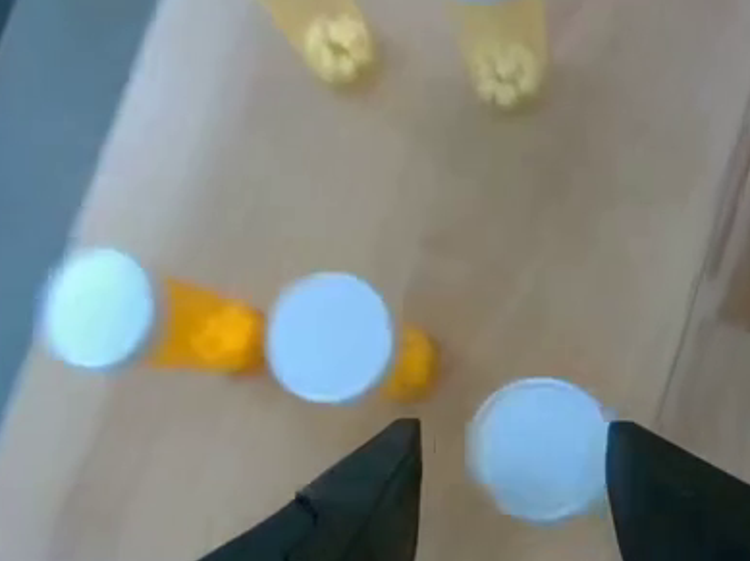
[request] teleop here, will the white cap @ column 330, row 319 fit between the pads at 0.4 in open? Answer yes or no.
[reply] no
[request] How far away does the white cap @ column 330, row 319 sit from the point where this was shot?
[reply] 12.5 cm or so.
